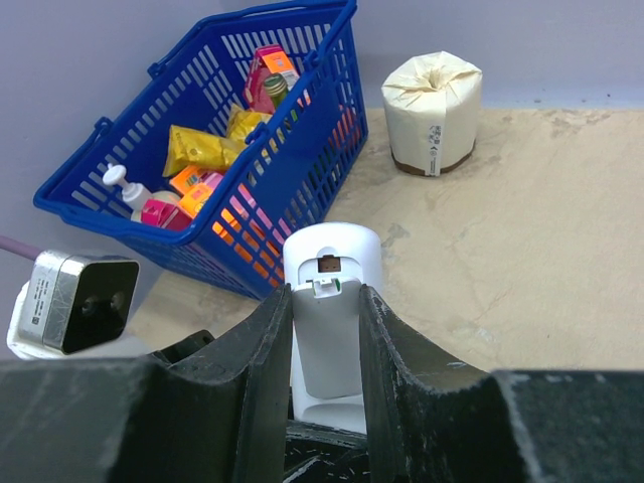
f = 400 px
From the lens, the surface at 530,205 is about 48.0 centimetres away.
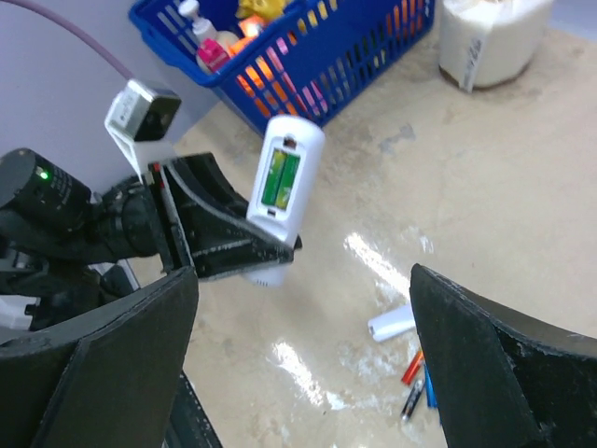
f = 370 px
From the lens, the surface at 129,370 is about 9.2 centimetres away.
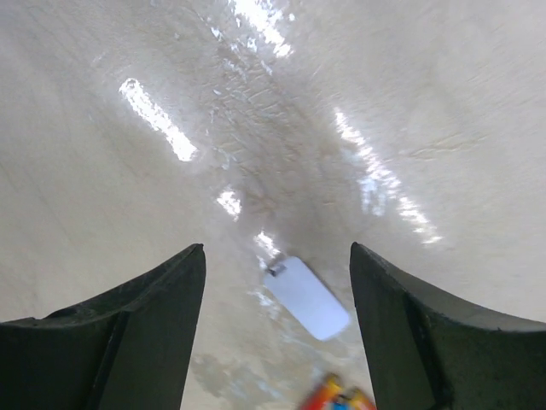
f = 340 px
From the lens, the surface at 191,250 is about 13.3 centimetres away.
